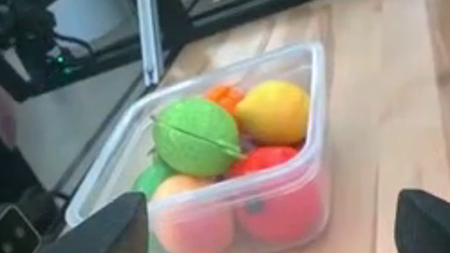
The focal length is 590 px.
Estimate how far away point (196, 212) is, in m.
0.335
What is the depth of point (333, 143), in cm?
44.0
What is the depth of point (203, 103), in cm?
37.6
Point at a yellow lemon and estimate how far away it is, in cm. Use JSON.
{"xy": [273, 109], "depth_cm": 38.2}
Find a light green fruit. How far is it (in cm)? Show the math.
Position in the image: (197, 134)
Endpoints: (154, 137), (237, 137)
Span in pixels = 237 - 154 = 83 px
Physical span: about 5.4 cm
Distance from the camera = focal length * physical span / span in pixels = 590 * 5.4 / 83 = 38.4 cm
